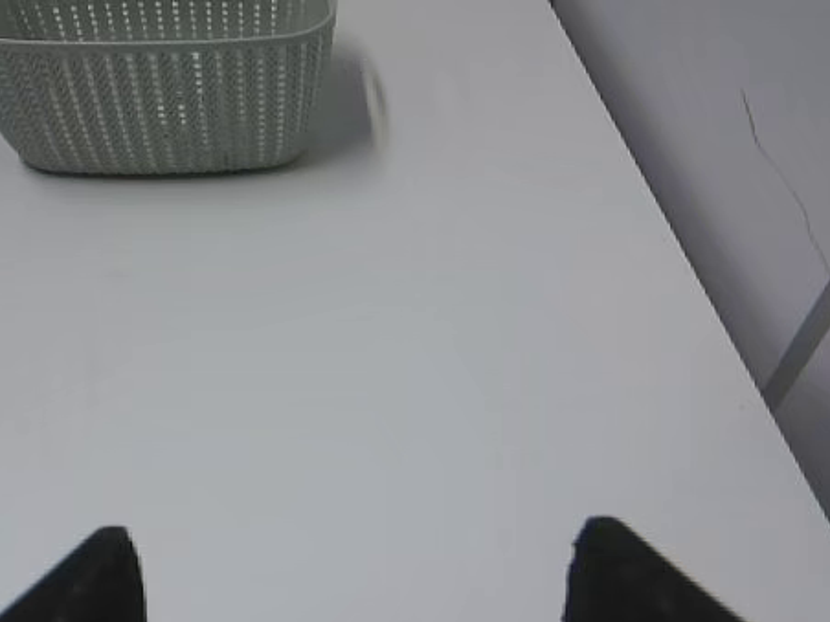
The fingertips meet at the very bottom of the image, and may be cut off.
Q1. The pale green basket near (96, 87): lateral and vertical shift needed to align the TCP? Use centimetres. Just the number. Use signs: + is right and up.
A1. -12.5, 3.2

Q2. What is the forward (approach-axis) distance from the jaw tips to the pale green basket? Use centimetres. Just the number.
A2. 38.1

